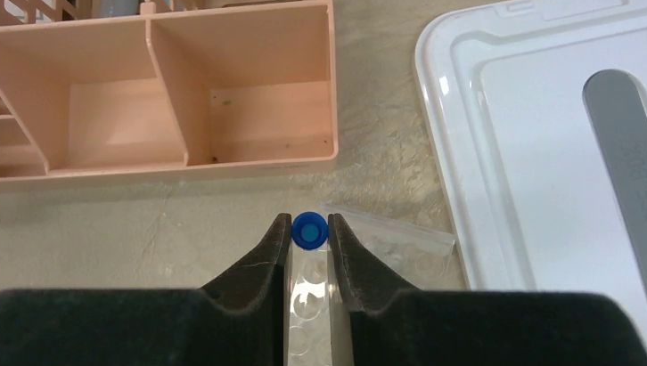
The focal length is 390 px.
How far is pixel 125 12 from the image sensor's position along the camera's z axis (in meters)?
0.248

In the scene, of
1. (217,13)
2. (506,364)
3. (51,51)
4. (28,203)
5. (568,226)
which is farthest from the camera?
(28,203)

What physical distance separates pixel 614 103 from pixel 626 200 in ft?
0.193

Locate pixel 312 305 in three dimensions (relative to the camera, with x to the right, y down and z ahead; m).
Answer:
(-0.007, 0.074, 0.235)

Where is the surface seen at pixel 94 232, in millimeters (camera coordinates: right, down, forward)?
(-149, 32, 247)

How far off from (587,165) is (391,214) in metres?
0.118

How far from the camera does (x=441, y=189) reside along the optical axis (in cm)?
24.6

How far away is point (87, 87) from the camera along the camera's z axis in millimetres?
231

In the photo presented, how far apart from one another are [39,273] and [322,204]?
18.9 cm

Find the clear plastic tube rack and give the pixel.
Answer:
(393, 242)

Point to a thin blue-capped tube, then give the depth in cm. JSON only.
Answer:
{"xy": [310, 231], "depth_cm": 13.0}

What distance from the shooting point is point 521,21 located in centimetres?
24.6

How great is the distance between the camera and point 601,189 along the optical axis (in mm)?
227

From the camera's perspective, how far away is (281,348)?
83mm

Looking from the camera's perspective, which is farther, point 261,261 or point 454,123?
point 454,123

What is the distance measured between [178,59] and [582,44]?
9.53 inches

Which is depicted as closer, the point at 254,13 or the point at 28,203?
the point at 254,13

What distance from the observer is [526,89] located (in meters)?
0.239

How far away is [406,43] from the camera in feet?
0.853
